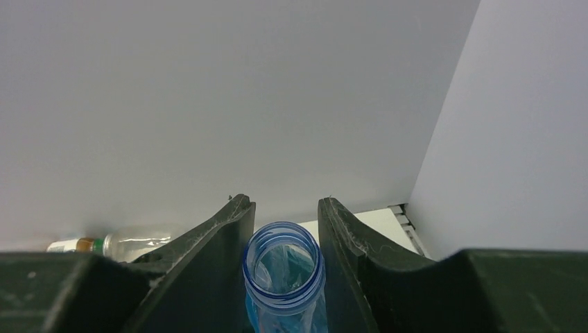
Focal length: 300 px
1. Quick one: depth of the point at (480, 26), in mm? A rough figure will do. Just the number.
432
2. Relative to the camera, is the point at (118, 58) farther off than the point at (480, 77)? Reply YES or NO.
NO.
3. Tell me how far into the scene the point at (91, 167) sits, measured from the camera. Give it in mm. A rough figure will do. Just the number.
465
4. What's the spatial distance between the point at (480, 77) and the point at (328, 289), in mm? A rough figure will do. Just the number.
463
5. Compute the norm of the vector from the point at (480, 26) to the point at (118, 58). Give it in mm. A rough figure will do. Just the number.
501
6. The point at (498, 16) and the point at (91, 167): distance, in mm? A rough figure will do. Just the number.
630
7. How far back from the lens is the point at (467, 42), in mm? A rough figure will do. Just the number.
458
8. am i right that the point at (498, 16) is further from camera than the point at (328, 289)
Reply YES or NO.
YES.
